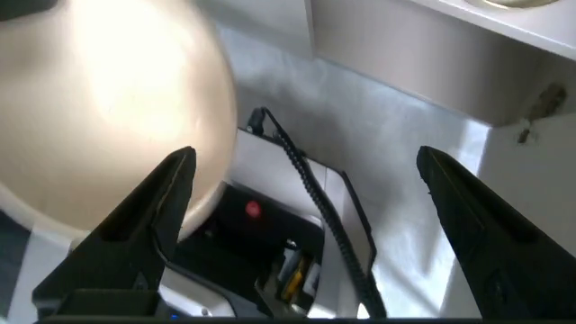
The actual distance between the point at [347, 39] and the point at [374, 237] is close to 46 cm.
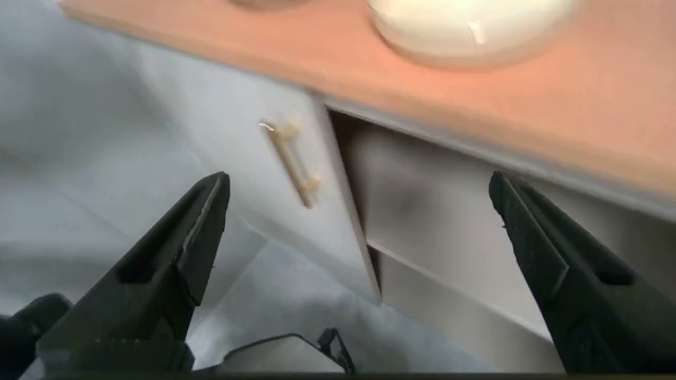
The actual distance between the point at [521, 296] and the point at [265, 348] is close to 49 cm.
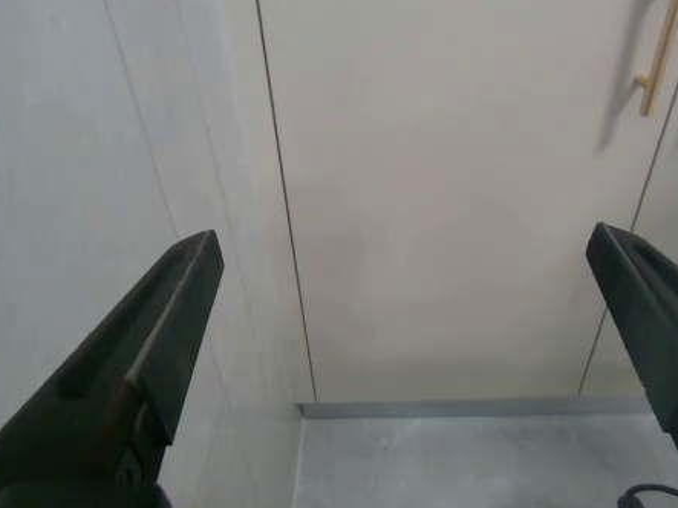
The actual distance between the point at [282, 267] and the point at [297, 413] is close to 29 cm.
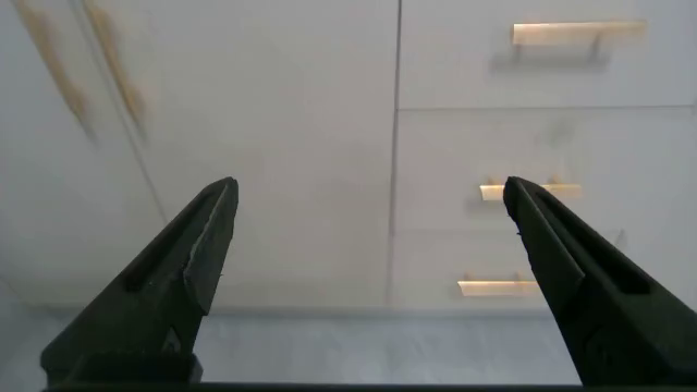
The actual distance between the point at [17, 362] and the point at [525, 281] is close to 110 cm.
